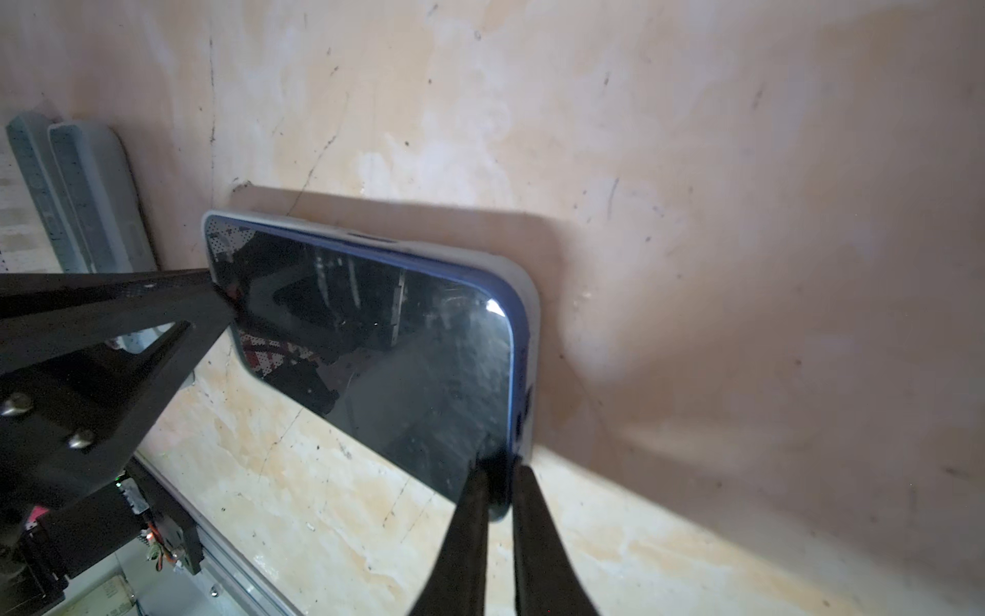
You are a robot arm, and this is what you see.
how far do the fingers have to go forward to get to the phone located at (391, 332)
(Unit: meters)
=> approximately 0.022 m
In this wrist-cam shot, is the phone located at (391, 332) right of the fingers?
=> no
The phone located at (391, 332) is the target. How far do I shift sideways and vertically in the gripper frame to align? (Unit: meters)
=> left: 0.029 m; up: 0.036 m
